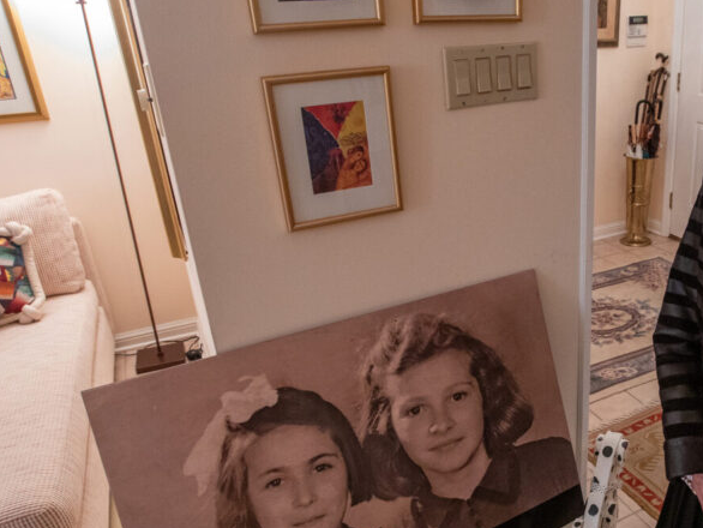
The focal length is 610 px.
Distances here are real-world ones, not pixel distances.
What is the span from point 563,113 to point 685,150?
9.81ft

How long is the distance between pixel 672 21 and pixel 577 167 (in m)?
3.01

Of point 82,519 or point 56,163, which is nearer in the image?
point 82,519

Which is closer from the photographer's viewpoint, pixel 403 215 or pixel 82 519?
pixel 403 215

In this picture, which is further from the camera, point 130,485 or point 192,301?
point 192,301

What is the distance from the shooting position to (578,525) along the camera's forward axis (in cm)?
128

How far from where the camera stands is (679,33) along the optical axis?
11.7 feet

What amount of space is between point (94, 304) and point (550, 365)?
7.11ft

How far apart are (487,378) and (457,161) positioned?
0.45 m

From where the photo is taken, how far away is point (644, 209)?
3.94 metres

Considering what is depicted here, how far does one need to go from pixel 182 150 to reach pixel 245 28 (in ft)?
0.72

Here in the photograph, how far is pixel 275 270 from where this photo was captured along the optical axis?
44.6 inches

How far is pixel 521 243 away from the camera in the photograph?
132cm

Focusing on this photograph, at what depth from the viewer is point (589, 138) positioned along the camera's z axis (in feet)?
4.31

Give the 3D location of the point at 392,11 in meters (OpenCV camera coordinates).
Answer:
(0.08, -0.45, 1.09)

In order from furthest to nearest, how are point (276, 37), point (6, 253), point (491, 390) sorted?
point (6, 253) → point (491, 390) → point (276, 37)

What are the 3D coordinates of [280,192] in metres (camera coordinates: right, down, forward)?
(-0.12, -0.12, 1.09)

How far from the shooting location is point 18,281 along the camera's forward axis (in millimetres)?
2644

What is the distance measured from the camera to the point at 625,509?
1.86 m

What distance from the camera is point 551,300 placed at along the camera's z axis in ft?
4.56

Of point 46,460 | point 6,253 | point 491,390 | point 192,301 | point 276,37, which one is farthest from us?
point 192,301

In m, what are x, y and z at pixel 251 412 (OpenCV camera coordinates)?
(-0.17, 0.26, 1.08)

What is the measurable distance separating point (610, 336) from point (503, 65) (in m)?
2.09
